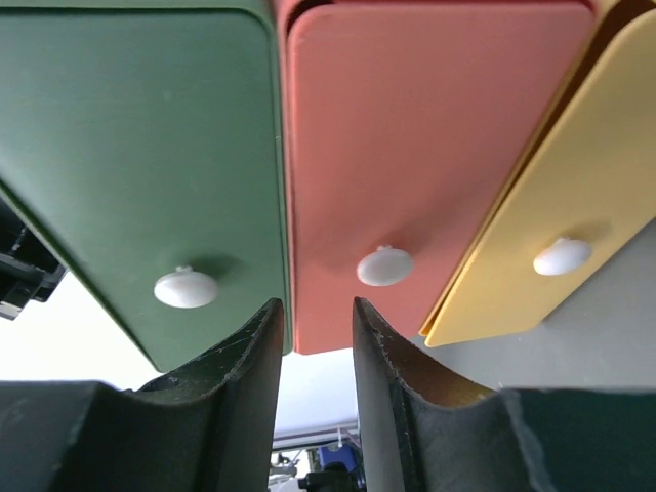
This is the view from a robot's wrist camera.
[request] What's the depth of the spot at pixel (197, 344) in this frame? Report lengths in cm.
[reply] 19.2 centimetres.
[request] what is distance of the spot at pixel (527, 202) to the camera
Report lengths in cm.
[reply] 13.4 centimetres.
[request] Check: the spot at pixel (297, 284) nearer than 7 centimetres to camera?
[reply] No.
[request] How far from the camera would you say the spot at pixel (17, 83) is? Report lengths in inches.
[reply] 3.2 inches.
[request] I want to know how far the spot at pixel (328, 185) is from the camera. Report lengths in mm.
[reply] 117 millimetres.
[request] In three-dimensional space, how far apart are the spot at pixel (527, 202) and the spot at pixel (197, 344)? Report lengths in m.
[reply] 0.155 metres.
